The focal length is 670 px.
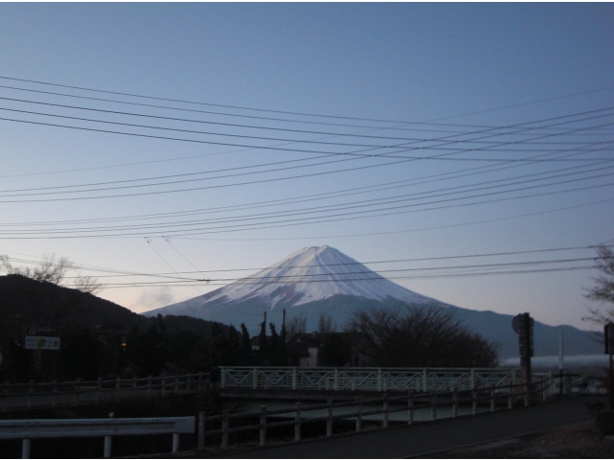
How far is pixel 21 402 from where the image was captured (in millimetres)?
33594

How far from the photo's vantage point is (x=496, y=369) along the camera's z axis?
102 feet

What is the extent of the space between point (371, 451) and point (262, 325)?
207 feet

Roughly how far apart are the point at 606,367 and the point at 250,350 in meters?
55.6

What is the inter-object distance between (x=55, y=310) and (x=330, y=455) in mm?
52130

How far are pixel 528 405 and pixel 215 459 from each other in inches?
566

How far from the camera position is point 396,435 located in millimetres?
18203

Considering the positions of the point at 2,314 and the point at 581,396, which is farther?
the point at 2,314

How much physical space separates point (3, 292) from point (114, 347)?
18.4m

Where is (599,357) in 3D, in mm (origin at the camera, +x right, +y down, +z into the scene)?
(18846, 8263, 43094)

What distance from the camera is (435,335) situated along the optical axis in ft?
193

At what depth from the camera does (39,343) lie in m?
43.2

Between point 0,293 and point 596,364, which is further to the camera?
point 0,293

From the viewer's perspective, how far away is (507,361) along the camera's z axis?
79312 mm

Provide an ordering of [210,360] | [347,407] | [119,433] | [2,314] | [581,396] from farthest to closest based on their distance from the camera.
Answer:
[2,314] → [210,360] → [347,407] → [581,396] → [119,433]

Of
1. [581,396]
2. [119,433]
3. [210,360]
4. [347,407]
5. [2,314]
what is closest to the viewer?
[119,433]

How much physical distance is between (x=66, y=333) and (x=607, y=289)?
174 ft

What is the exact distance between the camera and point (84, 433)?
14258 millimetres

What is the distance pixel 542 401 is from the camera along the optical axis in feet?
85.6

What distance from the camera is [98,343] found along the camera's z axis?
2468 inches

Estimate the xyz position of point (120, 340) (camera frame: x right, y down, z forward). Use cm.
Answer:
(-1907, 1132, 6825)

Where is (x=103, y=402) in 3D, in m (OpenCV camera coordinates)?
(-10.60, 9.00, 34.72)
